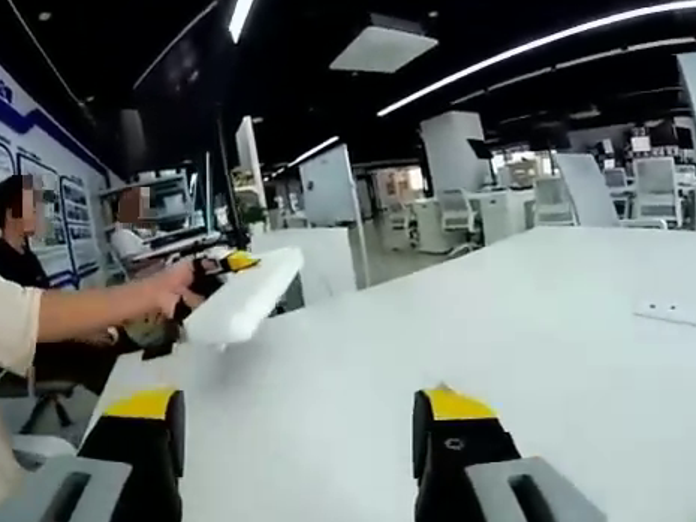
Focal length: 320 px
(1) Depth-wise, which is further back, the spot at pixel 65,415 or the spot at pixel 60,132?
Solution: The spot at pixel 60,132.
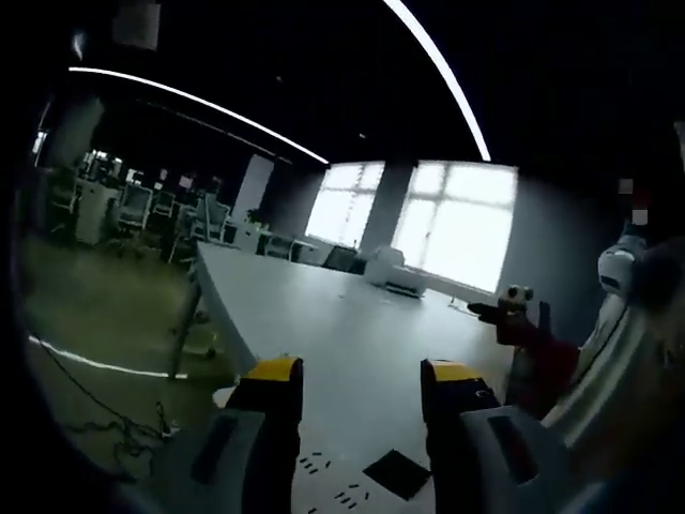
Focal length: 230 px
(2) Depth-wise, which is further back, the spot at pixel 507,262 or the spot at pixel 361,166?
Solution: The spot at pixel 361,166.
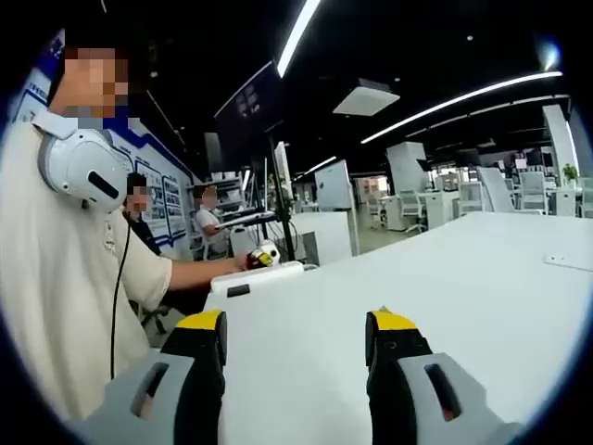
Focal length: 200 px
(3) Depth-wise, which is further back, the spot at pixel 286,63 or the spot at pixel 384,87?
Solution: The spot at pixel 384,87.
